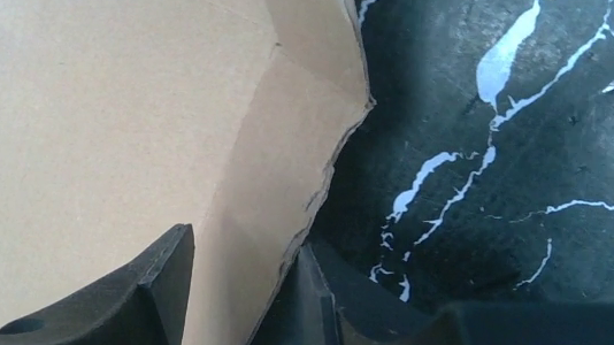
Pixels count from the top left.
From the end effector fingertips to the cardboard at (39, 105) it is 12.7 centimetres.
